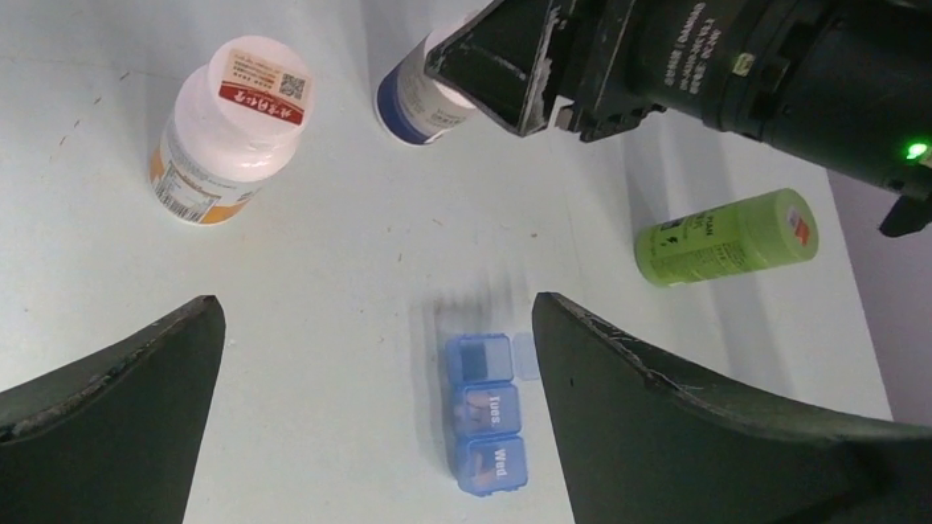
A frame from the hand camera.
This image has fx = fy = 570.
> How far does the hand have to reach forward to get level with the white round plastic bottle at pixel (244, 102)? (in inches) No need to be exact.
3 inches
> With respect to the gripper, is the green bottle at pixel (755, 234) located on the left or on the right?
right
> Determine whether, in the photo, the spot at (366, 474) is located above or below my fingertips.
below
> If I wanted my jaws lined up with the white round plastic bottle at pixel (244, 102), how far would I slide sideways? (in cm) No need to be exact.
5 centimeters to the left
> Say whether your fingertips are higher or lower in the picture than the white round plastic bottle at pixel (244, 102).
lower
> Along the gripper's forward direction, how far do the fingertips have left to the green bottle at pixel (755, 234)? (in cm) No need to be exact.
16 centimeters
